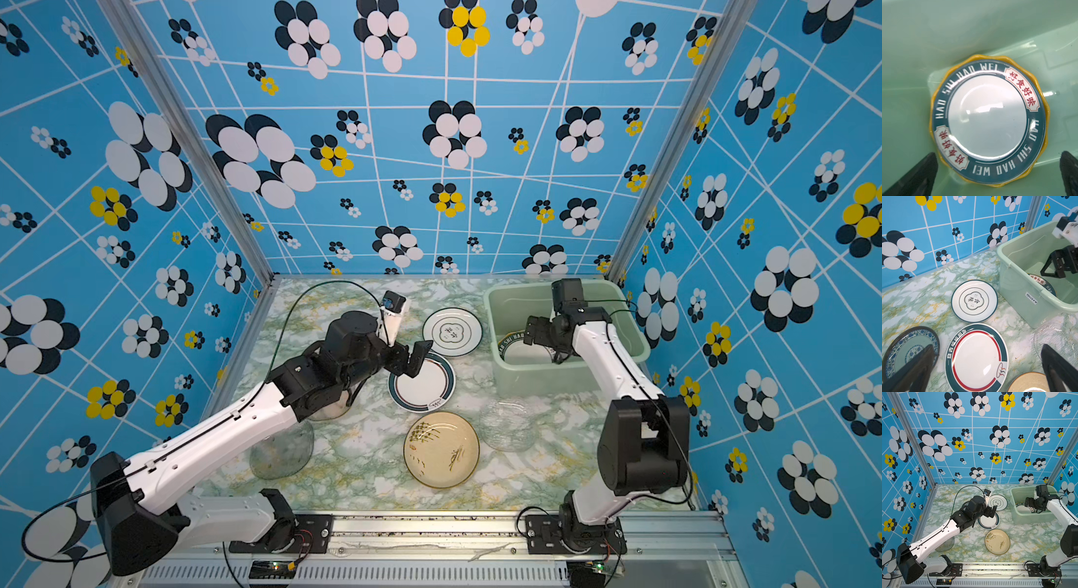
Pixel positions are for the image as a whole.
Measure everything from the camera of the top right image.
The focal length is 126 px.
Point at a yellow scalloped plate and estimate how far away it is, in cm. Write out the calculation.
Pixel: (1047, 113)
Edge pixels: (930, 116), (1048, 125)
Apparent size = √((1048 − 930)² + (125 − 116)²) = 118 px
True size ≈ 18.3 cm
Depth = focal length × true size ÷ apparent size = 126 × 18.3 ÷ 118 = 19.5 cm
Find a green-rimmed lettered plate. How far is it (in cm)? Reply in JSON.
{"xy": [987, 119], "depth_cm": 20.5}
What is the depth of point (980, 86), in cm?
20.1
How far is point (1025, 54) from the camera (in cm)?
22.2
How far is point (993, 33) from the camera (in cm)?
17.2
